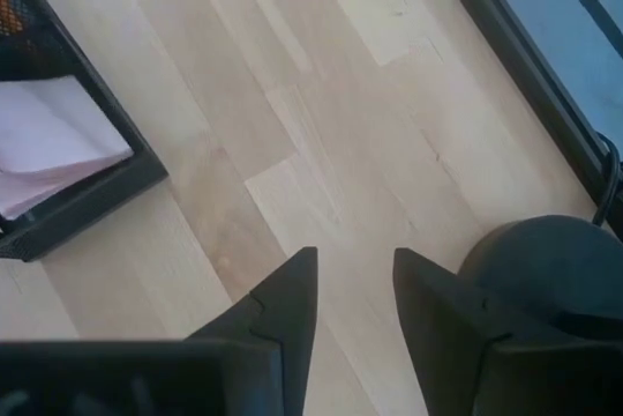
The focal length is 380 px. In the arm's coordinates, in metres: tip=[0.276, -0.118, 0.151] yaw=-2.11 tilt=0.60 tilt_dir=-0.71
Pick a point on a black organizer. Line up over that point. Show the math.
Black organizer: at (16, 45)
Going straight down, the gripper lands at: (313, 285)
Offset right in the image ≈ -0.188 m
Offset up in the image ≈ 0.141 m
Image right, in the arm's axes = (cos(yaw), sin(yaw)) = (cos(-2.11), sin(-2.11)) = (-0.513, -0.858)
Image up, in the arm's axes = (-sin(yaw), cos(yaw)) = (0.858, -0.513)
Move = offset right × image right + offset up × image up = -0.188 × (-0.513, -0.858) + 0.141 × (0.858, -0.513) = (0.217, 0.089) m
Target = tip + move = (0.276, -0.118) + (0.217, 0.089) = (0.493, -0.029) m
Distance to move = √(0.217² + 0.089²) = 0.235 m
Lined up before the move (within 0.02 m)? 0.235 ≥ 0.02, so no
